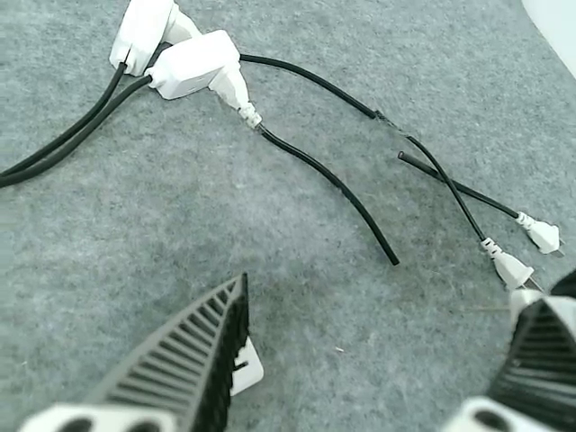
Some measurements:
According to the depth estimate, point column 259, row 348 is 200 mm from the camera.
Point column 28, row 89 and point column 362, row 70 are 244 mm apart.
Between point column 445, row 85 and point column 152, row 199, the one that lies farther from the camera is point column 445, row 85.
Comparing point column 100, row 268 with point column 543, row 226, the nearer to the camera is point column 100, row 268.
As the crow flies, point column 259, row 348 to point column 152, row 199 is 94 mm.
